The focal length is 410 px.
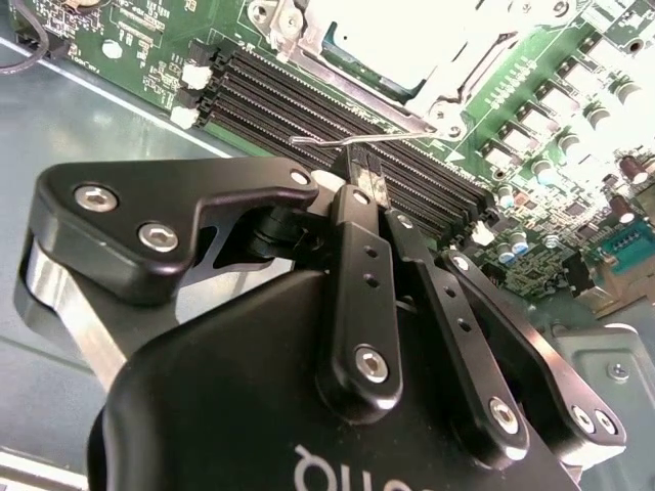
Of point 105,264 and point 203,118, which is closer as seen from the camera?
point 105,264

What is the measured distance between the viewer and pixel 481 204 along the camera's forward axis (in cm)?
19.7

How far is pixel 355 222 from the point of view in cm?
11.5

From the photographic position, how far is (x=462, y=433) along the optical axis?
7.3cm

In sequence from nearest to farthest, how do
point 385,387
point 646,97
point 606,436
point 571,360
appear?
point 385,387
point 606,436
point 646,97
point 571,360

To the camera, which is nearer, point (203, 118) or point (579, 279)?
point (203, 118)

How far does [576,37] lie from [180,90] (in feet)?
0.511

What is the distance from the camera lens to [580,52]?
152mm

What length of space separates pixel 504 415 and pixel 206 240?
74 mm

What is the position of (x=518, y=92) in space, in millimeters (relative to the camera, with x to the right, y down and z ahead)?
(80, -63, 166)

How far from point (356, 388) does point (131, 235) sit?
0.153ft

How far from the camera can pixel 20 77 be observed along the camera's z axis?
16.9 cm

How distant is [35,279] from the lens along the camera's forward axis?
7.7 centimetres

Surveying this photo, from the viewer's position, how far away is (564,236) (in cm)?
21.3

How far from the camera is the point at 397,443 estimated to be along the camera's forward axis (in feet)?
0.220

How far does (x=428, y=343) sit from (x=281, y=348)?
0.037 metres

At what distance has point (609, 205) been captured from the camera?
195 millimetres

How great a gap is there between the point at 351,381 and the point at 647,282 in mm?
199

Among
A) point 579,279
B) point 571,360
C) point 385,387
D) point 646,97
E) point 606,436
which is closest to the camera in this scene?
point 385,387

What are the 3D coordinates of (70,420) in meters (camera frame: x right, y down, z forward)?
(-0.067, 0.046, 0.105)

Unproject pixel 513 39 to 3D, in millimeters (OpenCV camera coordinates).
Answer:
(70, -76, 149)

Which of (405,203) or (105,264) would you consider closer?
(105,264)

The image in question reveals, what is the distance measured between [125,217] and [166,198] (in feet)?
0.036
